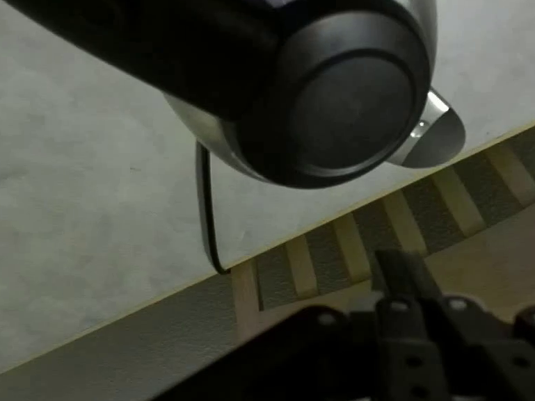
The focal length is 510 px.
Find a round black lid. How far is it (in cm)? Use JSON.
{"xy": [331, 119], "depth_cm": 19.6}
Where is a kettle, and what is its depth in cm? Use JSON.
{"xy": [284, 57], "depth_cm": 17.4}
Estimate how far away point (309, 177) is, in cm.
21.6
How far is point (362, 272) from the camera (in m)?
0.566
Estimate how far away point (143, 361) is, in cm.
63.0
